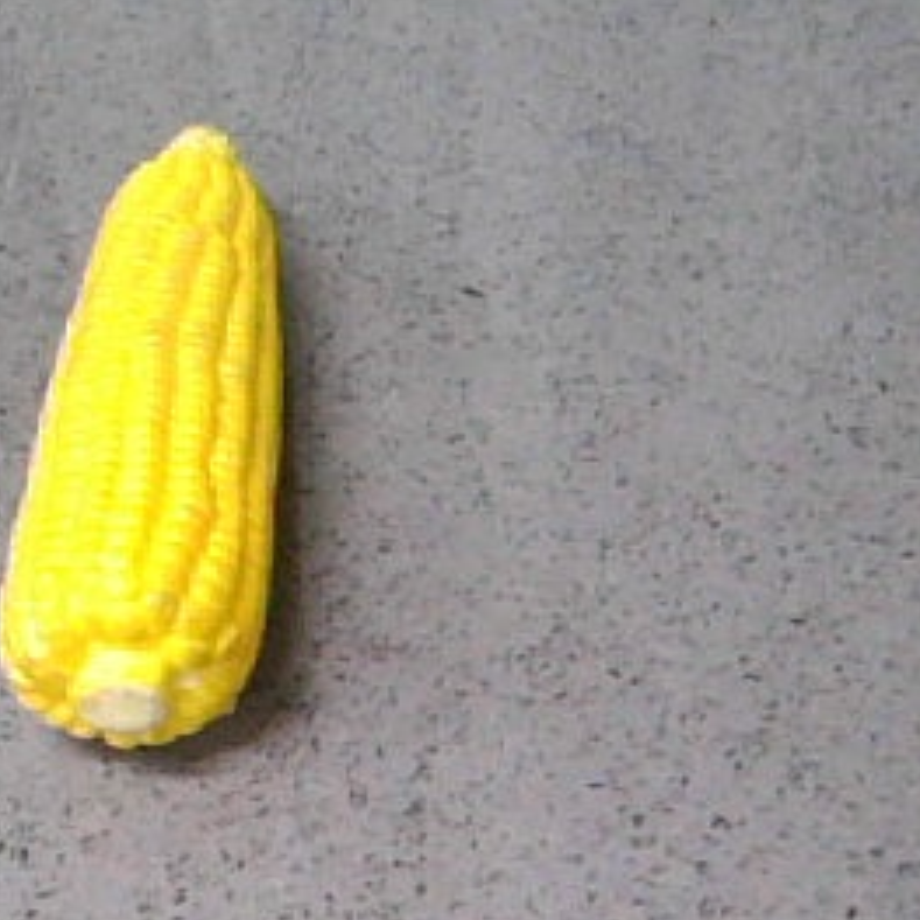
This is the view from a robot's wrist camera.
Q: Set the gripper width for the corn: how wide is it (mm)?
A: 51
